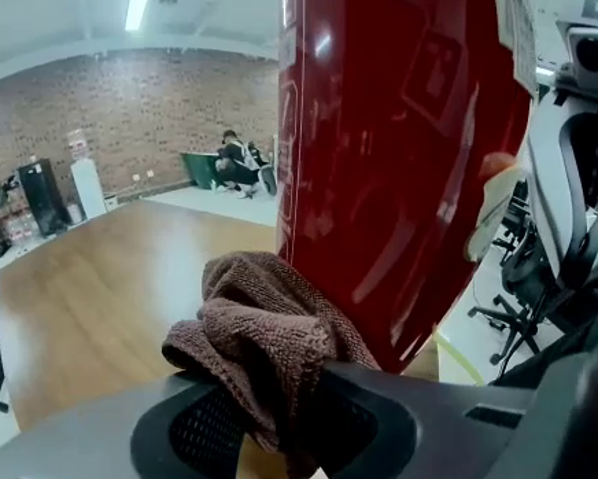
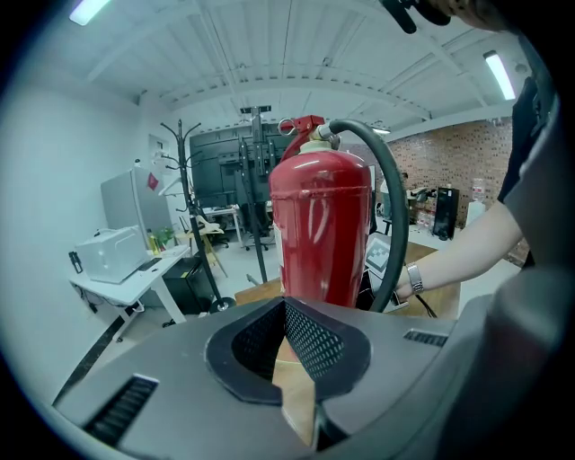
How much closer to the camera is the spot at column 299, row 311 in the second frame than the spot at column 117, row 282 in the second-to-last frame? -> 0.22 m
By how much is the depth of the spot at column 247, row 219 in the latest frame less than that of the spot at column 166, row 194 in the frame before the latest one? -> 0.67 m
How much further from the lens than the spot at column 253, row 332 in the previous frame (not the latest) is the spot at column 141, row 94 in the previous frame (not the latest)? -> About 2.15 m
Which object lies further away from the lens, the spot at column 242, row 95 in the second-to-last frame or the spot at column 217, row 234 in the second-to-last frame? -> The spot at column 242, row 95 in the second-to-last frame
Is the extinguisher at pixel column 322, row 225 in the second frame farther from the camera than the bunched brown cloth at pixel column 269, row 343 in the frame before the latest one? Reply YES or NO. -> YES
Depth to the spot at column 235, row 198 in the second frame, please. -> About 1.13 m
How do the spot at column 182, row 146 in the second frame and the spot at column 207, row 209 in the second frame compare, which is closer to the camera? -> The spot at column 182, row 146 in the second frame
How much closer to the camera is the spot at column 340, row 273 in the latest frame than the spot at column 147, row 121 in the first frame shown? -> 2.31 m
